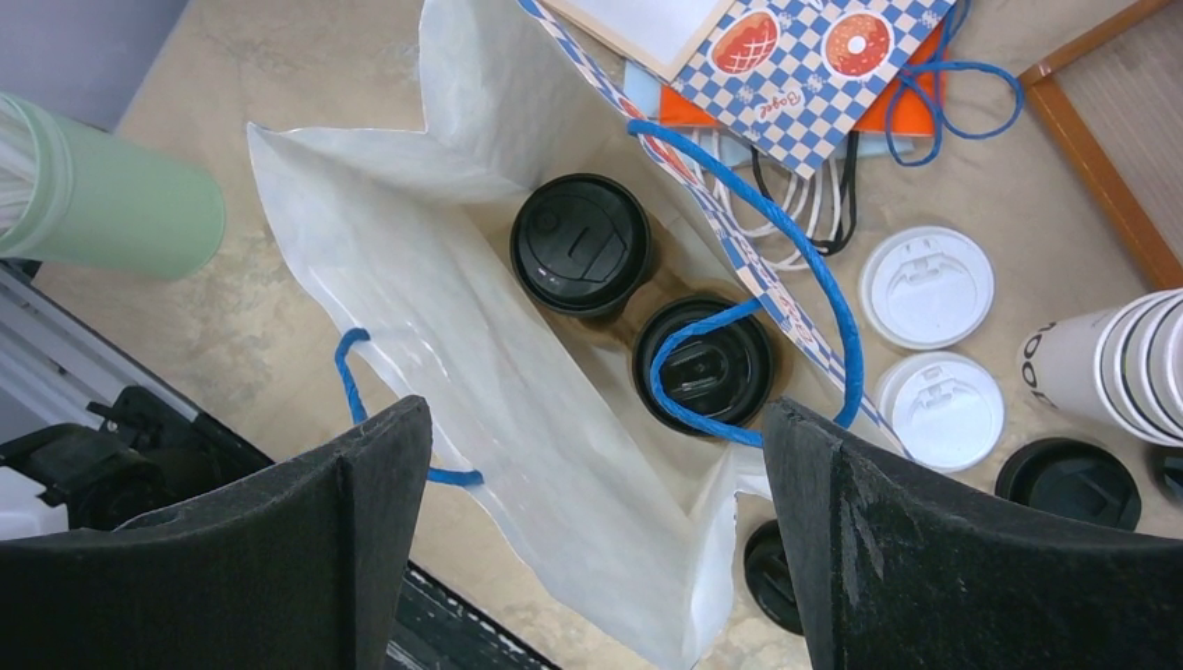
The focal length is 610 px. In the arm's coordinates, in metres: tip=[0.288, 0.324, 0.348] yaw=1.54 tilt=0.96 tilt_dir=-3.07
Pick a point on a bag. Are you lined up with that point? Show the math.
Bag: at (606, 494)
Going straight down, the gripper lands at: (652, 392)
Error right in the image ~ -0.023 m
Error up in the image ~ -0.056 m
Image right, in the arm's axes = (cos(yaw), sin(yaw)) = (cos(1.54), sin(1.54)) = (0.031, 1.000)
Image up, in the arm's axes = (-sin(yaw), cos(yaw)) = (-1.000, 0.031)
Move = error right * image right + error up * image up = -0.023 * (0.031, 1.000) + (-0.056) * (-1.000, 0.031) = (0.055, -0.025) m
Target = tip + move = (0.288, 0.324) + (0.055, -0.025) = (0.343, 0.299) m
Distance to move = sqrt(0.055**2 + (-0.025)**2) = 0.060 m
Lined up (within 0.02 m)? 0.060 >= 0.02, so no
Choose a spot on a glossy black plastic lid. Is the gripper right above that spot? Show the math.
Glossy black plastic lid: at (1062, 475)
Going straight down, the gripper lands at: (652, 392)
Error right in the image ~ 0.281 m
Error up in the image ~ -0.059 m
Image right, in the arm's axes = (cos(yaw), sin(yaw)) = (cos(1.54), sin(1.54)) = (0.031, 1.000)
Image up, in the arm's axes = (-sin(yaw), cos(yaw)) = (-1.000, 0.031)
Move = error right * image right + error up * image up = 0.281 * (0.031, 1.000) + (-0.059) * (-1.000, 0.031) = (0.068, 0.279) m
Target = tip + move = (0.288, 0.324) + (0.068, 0.279) = (0.356, 0.603) m
Distance to move = sqrt(0.068**2 + 0.279**2) = 0.287 m
Lined up (within 0.02 m)? 0.287 >= 0.02, so no
